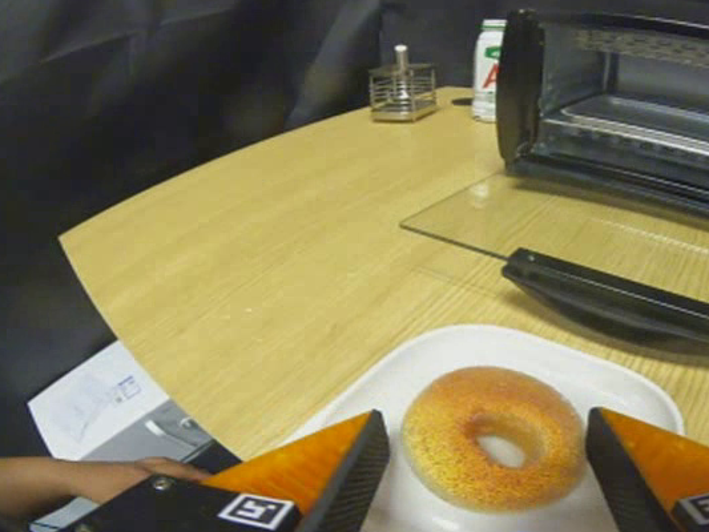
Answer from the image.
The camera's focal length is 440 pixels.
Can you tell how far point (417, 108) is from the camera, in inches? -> about 22.5 in
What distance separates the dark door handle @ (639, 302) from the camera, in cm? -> about 16.8 cm
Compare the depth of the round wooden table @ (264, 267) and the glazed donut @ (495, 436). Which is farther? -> the round wooden table
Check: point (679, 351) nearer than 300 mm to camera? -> yes
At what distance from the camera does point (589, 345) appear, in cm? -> about 19.6 cm
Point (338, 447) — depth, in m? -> about 0.123 m
